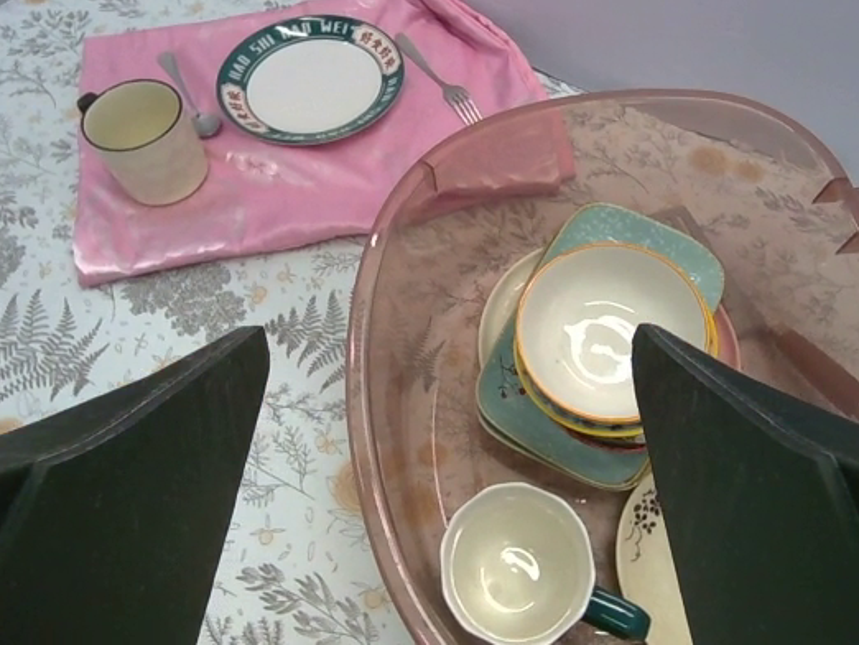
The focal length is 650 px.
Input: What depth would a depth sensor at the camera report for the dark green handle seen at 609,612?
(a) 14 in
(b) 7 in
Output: (a)
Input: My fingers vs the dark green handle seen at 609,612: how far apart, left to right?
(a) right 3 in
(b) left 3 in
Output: (a)
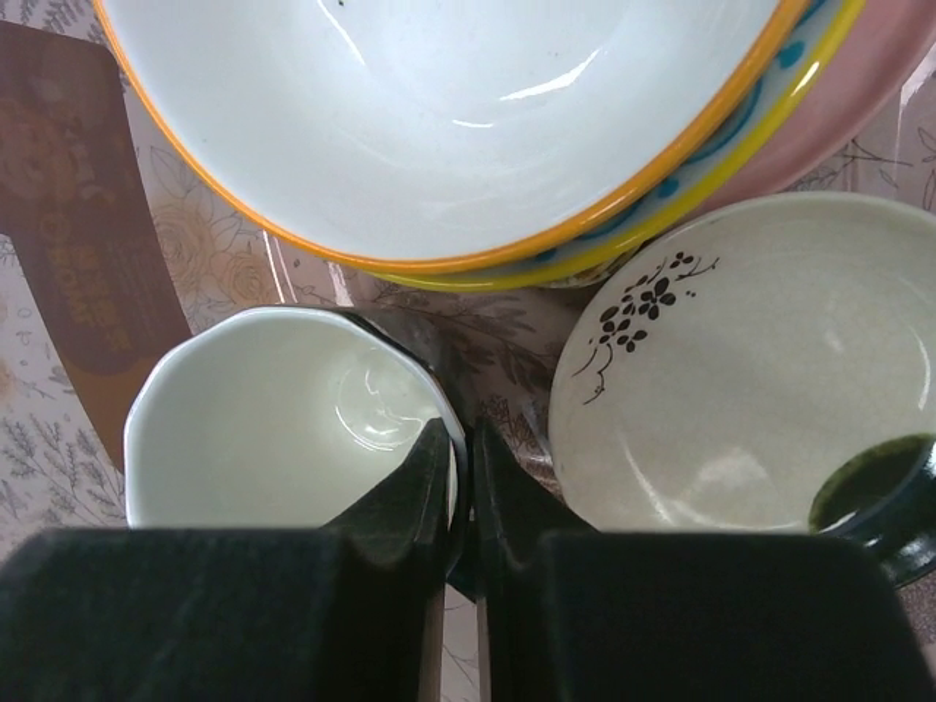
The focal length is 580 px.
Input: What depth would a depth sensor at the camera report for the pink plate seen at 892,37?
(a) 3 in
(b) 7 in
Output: (b)
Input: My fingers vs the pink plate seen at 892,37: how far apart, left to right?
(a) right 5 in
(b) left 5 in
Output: (a)
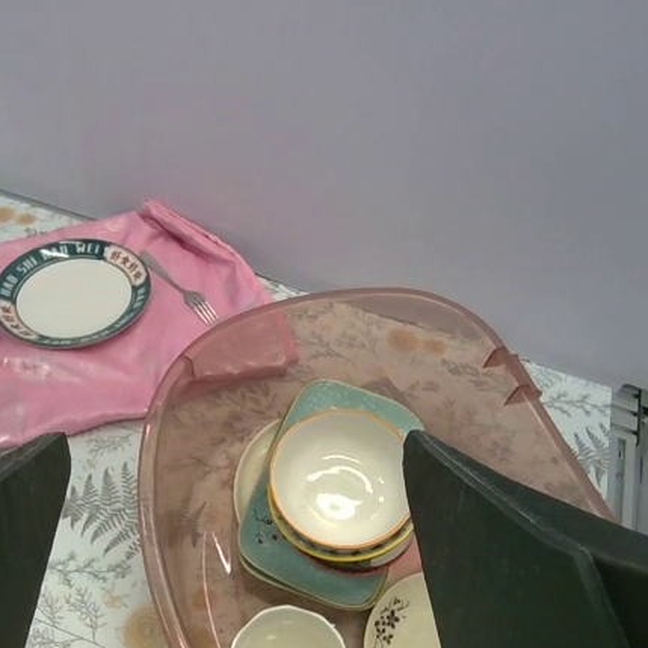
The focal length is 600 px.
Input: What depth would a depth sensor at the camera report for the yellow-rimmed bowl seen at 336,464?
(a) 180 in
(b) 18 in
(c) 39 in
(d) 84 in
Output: (b)
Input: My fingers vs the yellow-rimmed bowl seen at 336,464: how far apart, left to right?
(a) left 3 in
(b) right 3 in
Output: (b)
